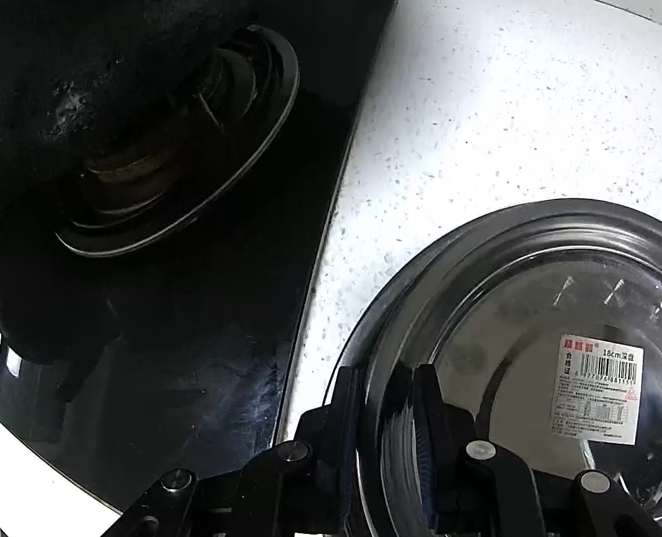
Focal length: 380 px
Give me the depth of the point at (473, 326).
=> 0.139 meters
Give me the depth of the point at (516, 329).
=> 0.142 meters
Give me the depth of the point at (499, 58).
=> 0.231 meters
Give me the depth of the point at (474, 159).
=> 0.202 meters
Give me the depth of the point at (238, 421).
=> 0.164 meters
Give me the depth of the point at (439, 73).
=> 0.229 meters
